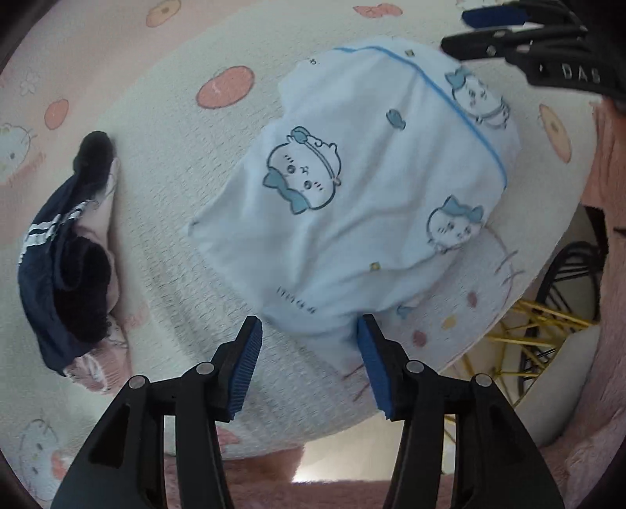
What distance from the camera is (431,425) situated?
4.7cm

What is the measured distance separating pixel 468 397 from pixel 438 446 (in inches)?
1.07

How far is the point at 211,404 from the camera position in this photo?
61 millimetres

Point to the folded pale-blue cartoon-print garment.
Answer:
(352, 188)

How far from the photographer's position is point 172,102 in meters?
0.175

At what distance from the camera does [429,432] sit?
0.044 meters

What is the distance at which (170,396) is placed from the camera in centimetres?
6.2

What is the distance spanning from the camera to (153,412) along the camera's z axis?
0.184 ft

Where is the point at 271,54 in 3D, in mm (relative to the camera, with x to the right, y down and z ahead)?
(-37, -202, 171)

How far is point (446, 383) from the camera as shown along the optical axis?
6.5 centimetres

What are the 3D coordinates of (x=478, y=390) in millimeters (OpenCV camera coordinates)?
(57, 44, 57)

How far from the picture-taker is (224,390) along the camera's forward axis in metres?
0.067
